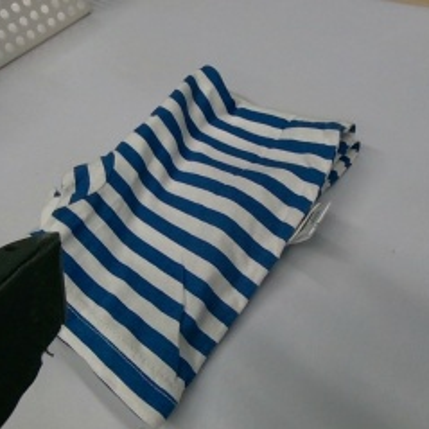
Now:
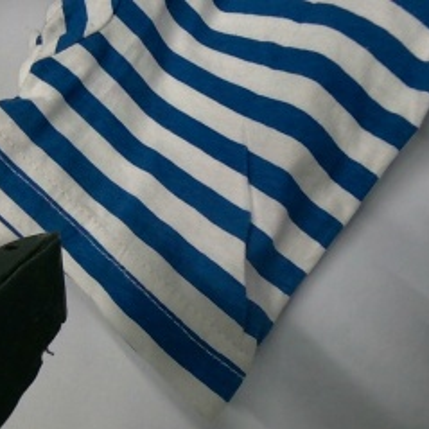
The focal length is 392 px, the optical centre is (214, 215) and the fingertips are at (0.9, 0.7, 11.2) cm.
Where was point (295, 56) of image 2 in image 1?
[213, 214]
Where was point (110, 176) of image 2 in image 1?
[98, 282]
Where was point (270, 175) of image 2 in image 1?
[196, 283]
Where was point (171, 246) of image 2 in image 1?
[135, 325]
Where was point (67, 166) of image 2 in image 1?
[71, 274]
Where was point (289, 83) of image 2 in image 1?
[209, 230]
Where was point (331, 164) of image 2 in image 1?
[232, 277]
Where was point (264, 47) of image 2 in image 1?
[196, 206]
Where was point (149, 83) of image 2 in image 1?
[126, 224]
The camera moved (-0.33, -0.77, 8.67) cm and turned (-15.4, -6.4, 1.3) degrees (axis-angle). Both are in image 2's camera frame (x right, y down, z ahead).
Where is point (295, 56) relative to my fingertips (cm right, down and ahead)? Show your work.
In image 1: (213, 214)
Lens distortion: small
Corrected for the turn = (213, 214) rotated by (15.4, 6.4, -1.3) degrees = (257, 105)
Shift in y = 105 - 56 = 49 px
Pixels from centre = 105 - 215 = -110 px
Depth = (focal length · move down - pixels from centre · move ahead) / shift = (392 · (-0.77) - (-110) · 8.67) / 49 = (-301.84 - (-953.7)) / 49 = 651.86 / 49 = 13.3 cm
Right of the camera = (x - centre x) · depth / focal length = (295 - 214) · 13.3 / 392 = 2.7 cm
Down from the camera = (y - centre y) · depth / focal length = (56 - 215) · 13.3 / 392 = -5.4 cm
Offset = (right, down, depth) - fingertips = (2.7, -5.4, 13.3) - (0.9, 0.7, 11.2) = (1.8, -6.1, 2.1) cm
Between the fingers? no
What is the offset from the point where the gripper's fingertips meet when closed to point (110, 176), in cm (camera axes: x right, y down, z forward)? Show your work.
In image 1: (98, 282)
Lens distortion: small
Corrected for the turn = (98, 282) rotated by (15.4, 6.4, -1.3) degrees = (146, 177)
Shift in x = 146 - 110 = 36 px
Pixels from centre = 146 - 214 = -68 px
Depth = (focal length · move right - pixels from centre · move ahead) / shift = (392 · (-0.33) - (-68) · 8.67) / 36 = (-129.36 - (-589.56)) / 36 = 460.2 / 36 = 12.8 cm
Right of the camera = (x - centre x) · depth / focal length = (110 - 214) · 12.8 / 392 = -3.4 cm
Down from the camera = (y - centre y) · depth / focal length = (176 - 215) · 12.8 / 392 = -1.3 cm
Offset = (right, down, depth) - fingertips = (-3.4, -1.3, 12.8) - (0.9, 0.7, 11.2) = (-4.3, -2.0, 1.6) cm
Between the fingers? no
